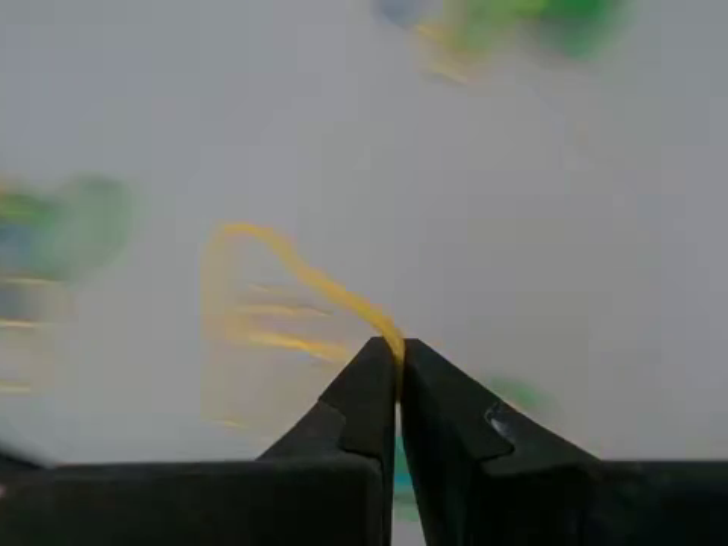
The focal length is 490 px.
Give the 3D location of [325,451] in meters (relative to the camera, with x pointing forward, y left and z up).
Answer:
(0.060, 0.005, -0.022)

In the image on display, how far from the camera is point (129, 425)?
1.006 ft

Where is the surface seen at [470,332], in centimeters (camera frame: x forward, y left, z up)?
(31.0, -6.7, -3.8)

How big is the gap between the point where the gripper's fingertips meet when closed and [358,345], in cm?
20.0

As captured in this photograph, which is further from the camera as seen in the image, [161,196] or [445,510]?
[161,196]

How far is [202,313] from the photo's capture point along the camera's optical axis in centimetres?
30.6

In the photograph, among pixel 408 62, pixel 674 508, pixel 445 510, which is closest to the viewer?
pixel 674 508

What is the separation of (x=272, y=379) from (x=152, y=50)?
219 millimetres

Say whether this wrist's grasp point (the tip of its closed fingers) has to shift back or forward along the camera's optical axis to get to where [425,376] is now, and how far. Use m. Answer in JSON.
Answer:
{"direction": "back", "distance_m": 0.025}

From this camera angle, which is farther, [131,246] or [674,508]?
[131,246]

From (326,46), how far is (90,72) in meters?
0.149

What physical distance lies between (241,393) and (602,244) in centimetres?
24.5

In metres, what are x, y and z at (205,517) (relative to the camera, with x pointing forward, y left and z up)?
(0.036, 0.012, -0.018)

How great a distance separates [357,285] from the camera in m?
0.308

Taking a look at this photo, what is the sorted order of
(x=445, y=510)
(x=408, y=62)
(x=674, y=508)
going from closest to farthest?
(x=674, y=508) < (x=445, y=510) < (x=408, y=62)

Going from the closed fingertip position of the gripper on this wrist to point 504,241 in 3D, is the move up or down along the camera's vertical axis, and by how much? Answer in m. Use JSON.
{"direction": "up", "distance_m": 0.039}

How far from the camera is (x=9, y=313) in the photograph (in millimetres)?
301

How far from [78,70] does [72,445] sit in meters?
0.238

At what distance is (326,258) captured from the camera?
307 millimetres

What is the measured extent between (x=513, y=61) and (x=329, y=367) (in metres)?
0.221

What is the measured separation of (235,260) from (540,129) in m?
0.206

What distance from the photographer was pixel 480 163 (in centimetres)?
30.7

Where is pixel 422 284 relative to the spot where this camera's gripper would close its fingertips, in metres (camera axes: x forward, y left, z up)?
(0.199, -0.029, 0.013)

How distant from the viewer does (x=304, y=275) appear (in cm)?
30.7

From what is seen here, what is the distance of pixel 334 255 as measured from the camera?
30.7cm

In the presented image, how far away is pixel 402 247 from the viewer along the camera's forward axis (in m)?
0.308

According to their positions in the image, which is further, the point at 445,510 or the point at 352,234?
the point at 352,234
